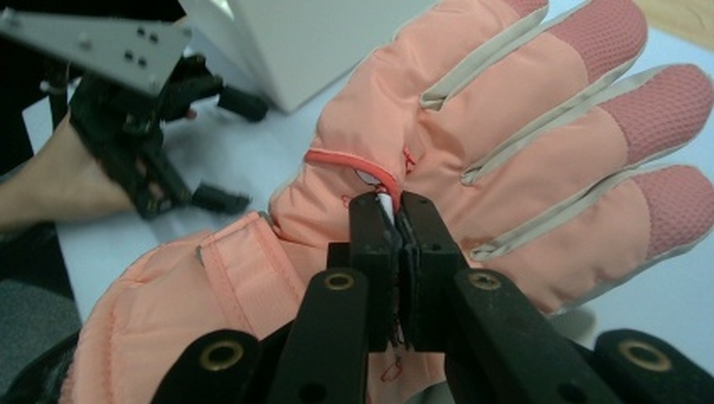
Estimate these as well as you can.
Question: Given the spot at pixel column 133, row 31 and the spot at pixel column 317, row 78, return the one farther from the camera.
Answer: spot at pixel column 317, row 78

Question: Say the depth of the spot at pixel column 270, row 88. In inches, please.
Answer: 12.5

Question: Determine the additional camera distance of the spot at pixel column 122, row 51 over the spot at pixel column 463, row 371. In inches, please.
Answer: 5.7

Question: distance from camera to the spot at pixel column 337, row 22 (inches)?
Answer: 11.7

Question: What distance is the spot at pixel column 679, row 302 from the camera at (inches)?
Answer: 8.5

